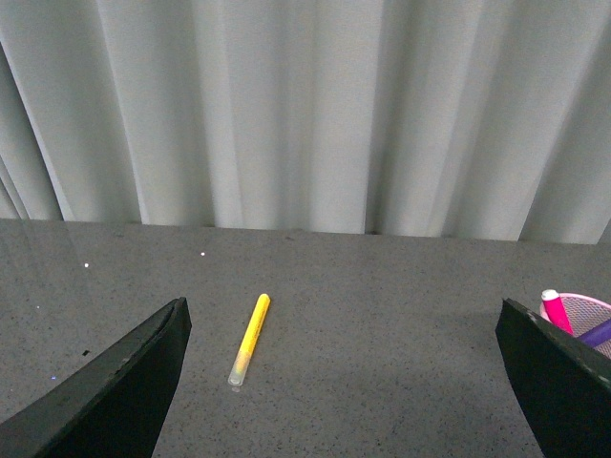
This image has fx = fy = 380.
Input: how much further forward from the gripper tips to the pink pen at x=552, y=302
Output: 22.5 cm
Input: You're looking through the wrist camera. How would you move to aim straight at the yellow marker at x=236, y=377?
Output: left: 8.1 cm, down: 26.0 cm
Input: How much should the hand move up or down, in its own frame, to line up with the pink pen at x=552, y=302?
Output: down: 18.7 cm
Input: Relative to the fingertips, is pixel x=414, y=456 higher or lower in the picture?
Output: lower
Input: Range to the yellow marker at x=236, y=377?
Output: 39.9 cm
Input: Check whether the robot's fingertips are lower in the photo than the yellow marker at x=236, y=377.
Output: no
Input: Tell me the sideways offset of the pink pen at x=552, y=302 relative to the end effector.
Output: right: 24.7 cm
